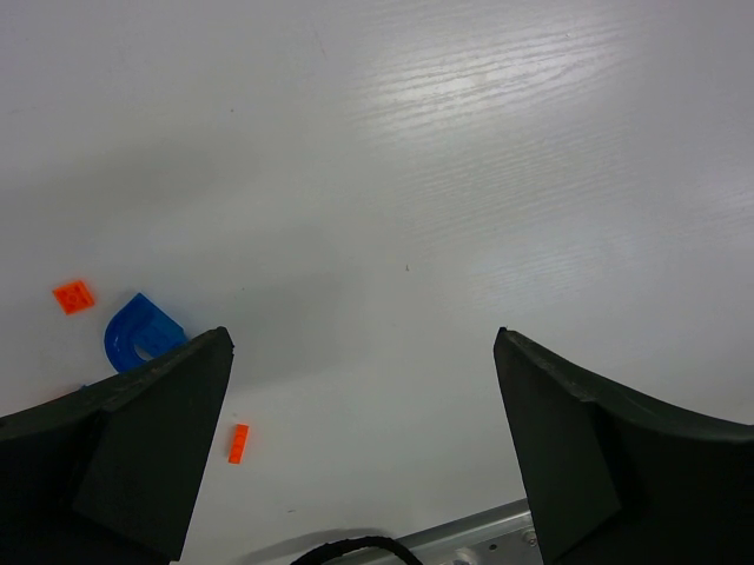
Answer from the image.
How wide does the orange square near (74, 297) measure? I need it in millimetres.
17
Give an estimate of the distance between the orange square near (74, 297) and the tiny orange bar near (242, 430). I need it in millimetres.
127
